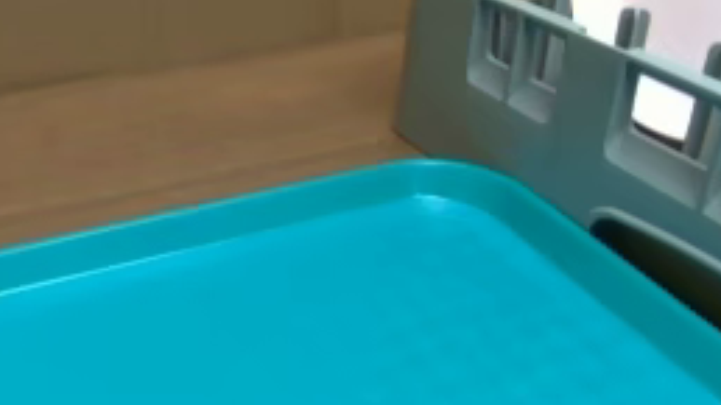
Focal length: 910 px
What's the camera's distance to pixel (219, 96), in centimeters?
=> 58.4
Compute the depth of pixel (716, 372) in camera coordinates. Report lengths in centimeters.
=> 36.8
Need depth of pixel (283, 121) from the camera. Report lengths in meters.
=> 0.555
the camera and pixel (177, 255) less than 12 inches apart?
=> no
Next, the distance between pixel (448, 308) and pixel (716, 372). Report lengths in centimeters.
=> 10.2
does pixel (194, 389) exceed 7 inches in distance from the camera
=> yes
